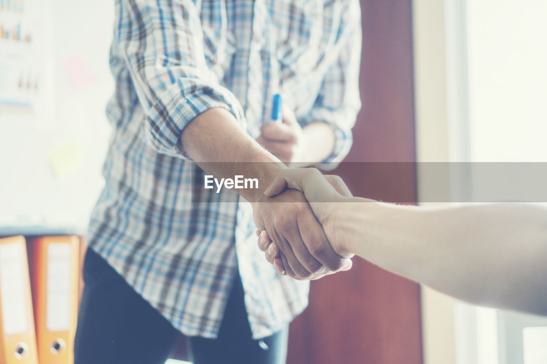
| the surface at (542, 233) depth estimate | 11.1 inches |
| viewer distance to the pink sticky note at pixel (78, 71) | 43.5 inches |
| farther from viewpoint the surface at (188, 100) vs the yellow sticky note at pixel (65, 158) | the yellow sticky note at pixel (65, 158) |
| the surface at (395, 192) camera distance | 37.8 inches |
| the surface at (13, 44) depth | 42.4 inches |
